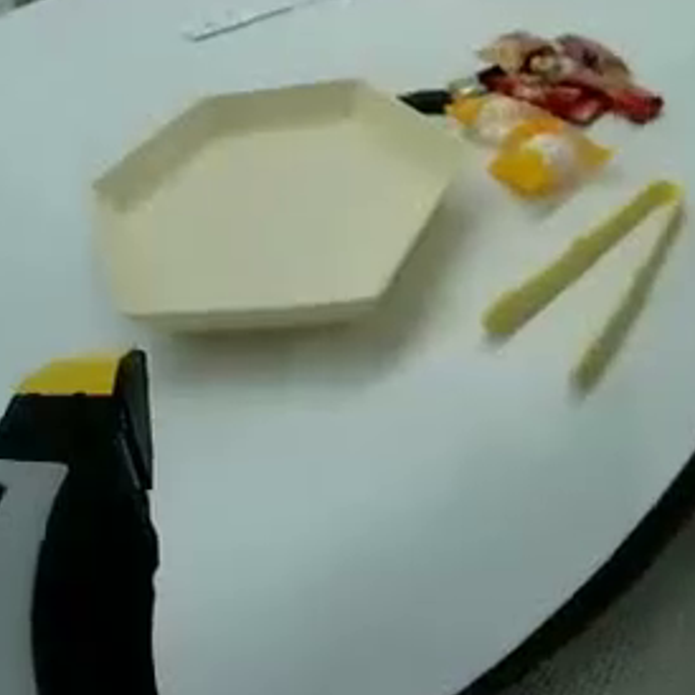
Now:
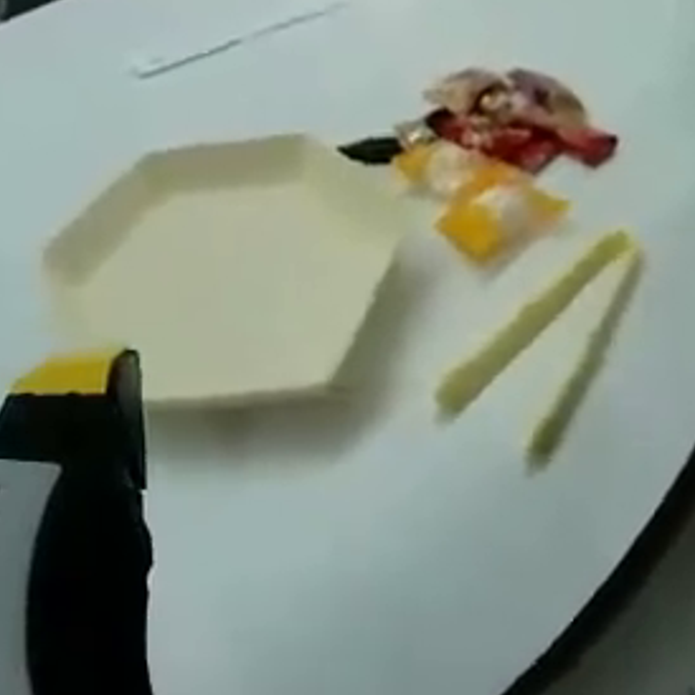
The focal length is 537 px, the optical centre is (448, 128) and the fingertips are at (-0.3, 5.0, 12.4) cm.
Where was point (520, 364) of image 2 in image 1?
[566, 296]
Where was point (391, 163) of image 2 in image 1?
[443, 111]
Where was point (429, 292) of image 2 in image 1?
[479, 225]
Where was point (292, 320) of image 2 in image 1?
[341, 246]
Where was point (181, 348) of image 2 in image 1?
[226, 271]
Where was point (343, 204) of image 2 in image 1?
[395, 144]
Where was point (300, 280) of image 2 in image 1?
[351, 210]
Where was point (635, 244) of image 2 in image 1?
[679, 194]
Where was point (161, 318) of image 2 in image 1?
[208, 245]
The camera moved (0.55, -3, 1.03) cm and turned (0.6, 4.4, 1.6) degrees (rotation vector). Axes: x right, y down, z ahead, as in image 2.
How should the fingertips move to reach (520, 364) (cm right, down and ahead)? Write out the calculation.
Match in image 1: (566, 296)
Lens distortion: too large to triangulate
Depth by eye ≈ 23.3 cm
Right of the camera ≈ 3.4 cm
Down from the camera ≈ 11.0 cm
From the fingertips = (right, down, depth) − fingertips = (3.4, 11.0, 23.3) − (-0.3, 5.0, 12.4) = (3.7, 6.0, 10.9) cm
Would closing now pinch that exact spot? no
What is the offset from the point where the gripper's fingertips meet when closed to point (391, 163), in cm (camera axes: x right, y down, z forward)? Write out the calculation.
Match in image 1: (443, 111)
Lens distortion: small
With the camera's turn undone = (443, 111) rotated by (-0.6, -4.4, -1.6) degrees = (401, 117)
Disparity in y = 117 − 163 = -46 px
Pixels from centre = 117 − 128 = -11 px
Depth = (focal length × move down − pixels from centre × move ahead) / disparity = (537 × (-3) − (-11) × 1.03) / (-46) = (-1611 − (-11.33)) / (-46) = -1599.67 / (-46) = 34.8 cm
Right of the camera = (x − centre x) × depth / focal length = (391 − 448) × 34.8 / 537 = -3.7 cm
Down from the camera = (y − centre y) × depth / focal length = (163 − 128) × 34.8 / 537 = 2.3 cm
From the fingertips = (right, down, depth) − fingertips = (-3.7, 2.3, 34.8) − (-0.3, 5.0, 12.4) = (-3.4, -2.7, 22.4) cm
Would closing now pinch that exact spot? no
